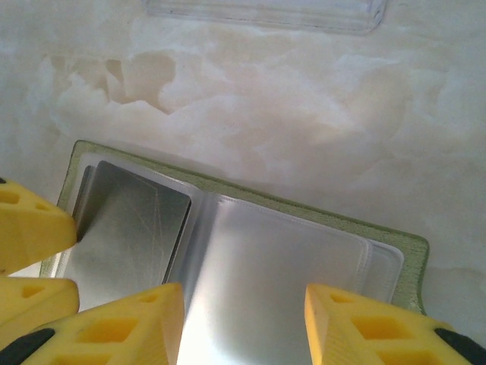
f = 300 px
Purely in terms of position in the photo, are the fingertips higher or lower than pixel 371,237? Lower.
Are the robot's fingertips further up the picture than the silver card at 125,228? No.
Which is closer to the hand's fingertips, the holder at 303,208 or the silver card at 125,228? The holder.
